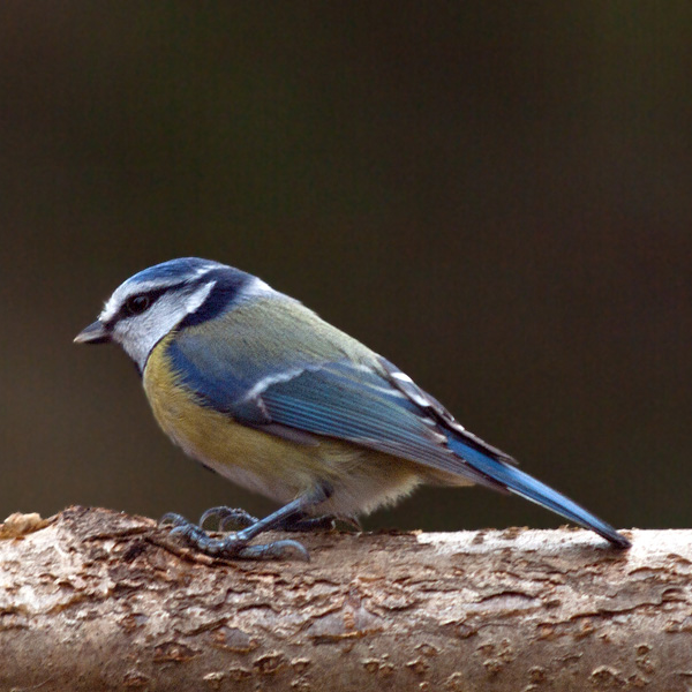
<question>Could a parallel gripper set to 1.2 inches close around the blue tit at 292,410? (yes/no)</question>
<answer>No.</answer>
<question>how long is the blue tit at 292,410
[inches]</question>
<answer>4.1 inches.</answer>
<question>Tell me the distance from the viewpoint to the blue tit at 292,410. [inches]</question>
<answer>10.5 inches.</answer>
